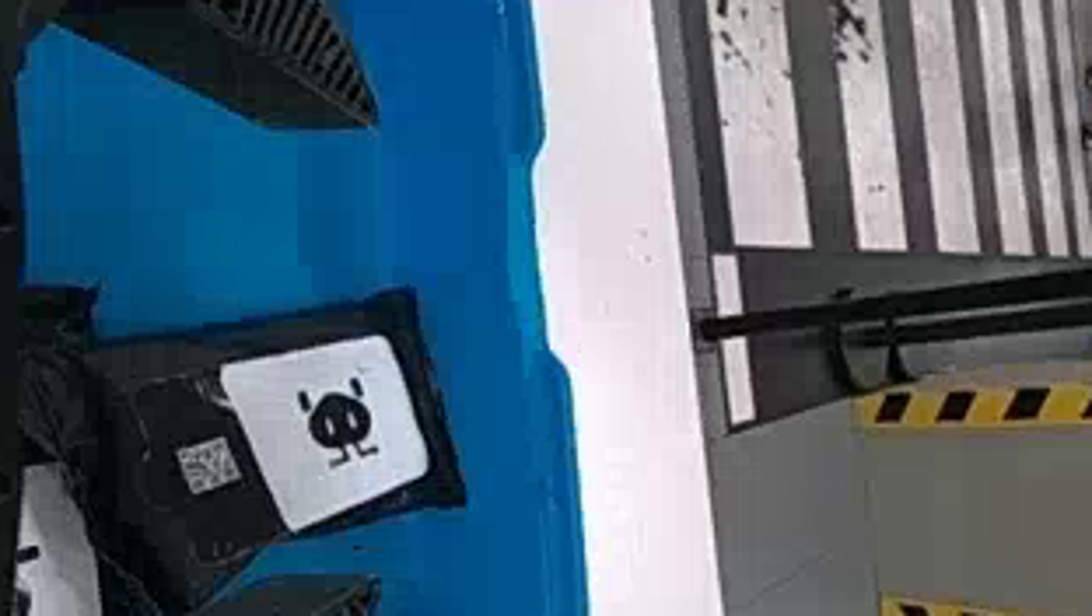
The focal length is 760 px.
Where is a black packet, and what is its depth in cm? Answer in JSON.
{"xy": [197, 477], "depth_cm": 21.7}
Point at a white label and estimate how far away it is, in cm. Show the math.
Location: (320, 397)
Edge pixels: (300, 350), (365, 501)
Span in the image = √((365 - 300)² + (501 - 350)²) = 164 px
Real span ≈ 5.5 cm
Distance = focal length × real span / span in the image = 760 × 5.5 / 164 = 25.5 cm
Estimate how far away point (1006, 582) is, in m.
2.09
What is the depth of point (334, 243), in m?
0.30
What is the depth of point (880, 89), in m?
2.66
